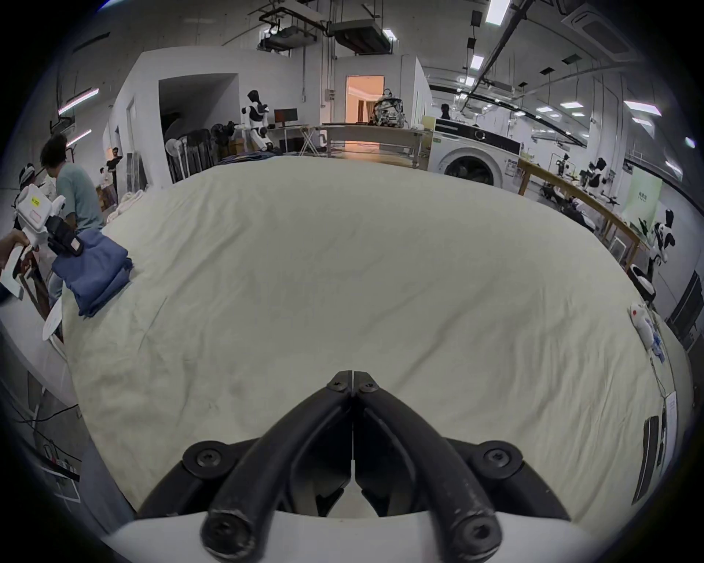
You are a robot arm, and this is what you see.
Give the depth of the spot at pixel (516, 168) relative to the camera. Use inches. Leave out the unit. 36.1
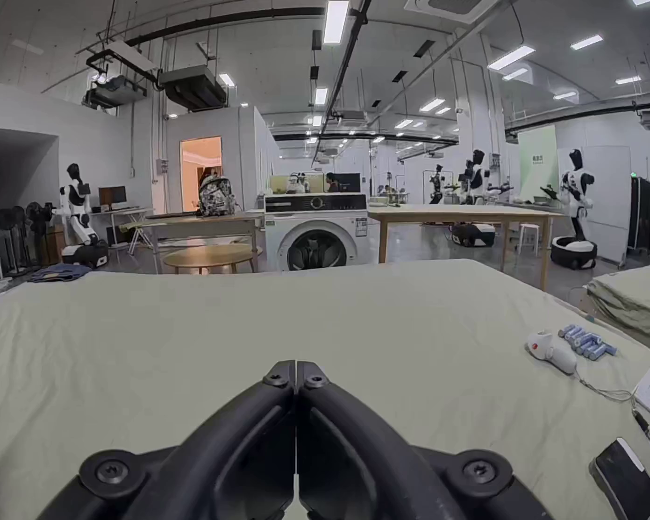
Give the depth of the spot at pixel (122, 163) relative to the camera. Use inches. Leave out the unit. 182.0
